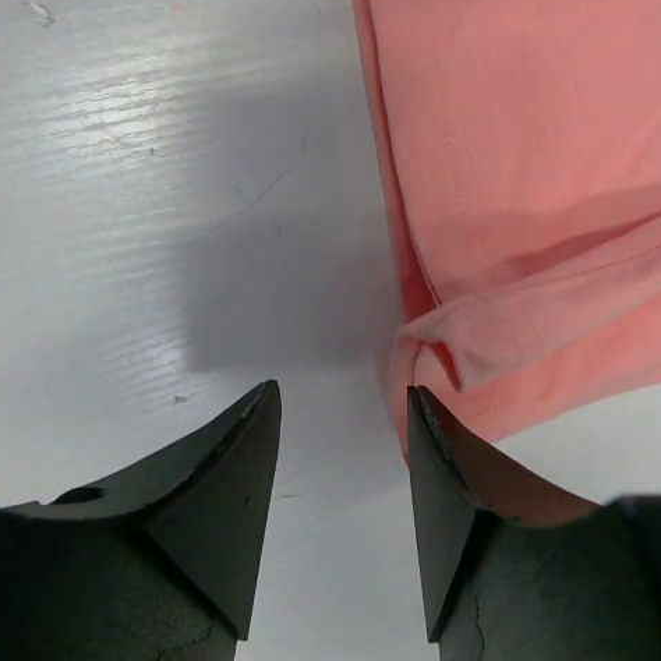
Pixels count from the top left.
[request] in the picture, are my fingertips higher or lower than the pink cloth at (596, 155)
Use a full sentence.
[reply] In the picture, the fingertips appear lower than the pink cloth at (596, 155).
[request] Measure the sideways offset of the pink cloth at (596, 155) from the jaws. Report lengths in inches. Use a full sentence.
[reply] Taken left-right from the claw, the pink cloth at (596, 155) is located 3.3 in to the right.
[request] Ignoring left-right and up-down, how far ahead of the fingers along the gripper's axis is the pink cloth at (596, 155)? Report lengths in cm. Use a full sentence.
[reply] Moving straight along its axis, the tool tip reaches the level of the pink cloth at (596, 155) after 8.2 cm.
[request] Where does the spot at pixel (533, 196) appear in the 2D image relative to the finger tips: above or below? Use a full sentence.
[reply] In the 2D image, the spot at pixel (533, 196) is above the finger tips.
